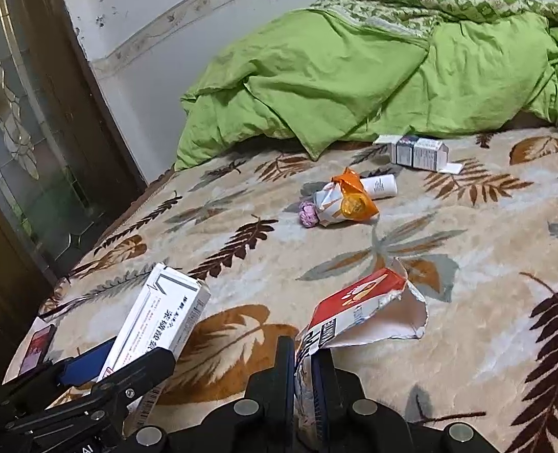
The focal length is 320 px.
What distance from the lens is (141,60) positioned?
1014mm

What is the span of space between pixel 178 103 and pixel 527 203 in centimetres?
112.9

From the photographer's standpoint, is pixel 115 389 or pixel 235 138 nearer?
pixel 115 389

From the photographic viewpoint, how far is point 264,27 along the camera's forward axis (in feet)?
2.375

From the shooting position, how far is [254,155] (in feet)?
2.349

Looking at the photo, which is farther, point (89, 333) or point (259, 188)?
point (259, 188)

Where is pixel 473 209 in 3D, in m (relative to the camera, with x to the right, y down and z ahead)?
(0.225, -0.026, 0.314)

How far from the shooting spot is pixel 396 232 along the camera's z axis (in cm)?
33.2

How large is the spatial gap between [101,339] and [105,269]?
0.217 metres

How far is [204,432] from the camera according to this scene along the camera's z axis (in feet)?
0.197

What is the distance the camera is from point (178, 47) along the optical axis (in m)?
0.955

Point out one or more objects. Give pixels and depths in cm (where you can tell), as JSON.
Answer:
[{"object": "white tube", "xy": [381, 186], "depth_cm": 39.4}, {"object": "crumpled orange-and-white wrapper", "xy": [346, 203], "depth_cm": 35.4}, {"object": "torn red-and-white carton", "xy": [353, 313]}]

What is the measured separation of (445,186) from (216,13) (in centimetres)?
92.0

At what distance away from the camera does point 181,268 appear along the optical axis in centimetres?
41.5

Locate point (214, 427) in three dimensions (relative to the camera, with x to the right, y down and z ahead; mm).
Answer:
(-16, 47, 62)

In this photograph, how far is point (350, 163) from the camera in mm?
527

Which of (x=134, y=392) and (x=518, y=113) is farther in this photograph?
(x=518, y=113)

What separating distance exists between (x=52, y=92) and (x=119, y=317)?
1.008 m
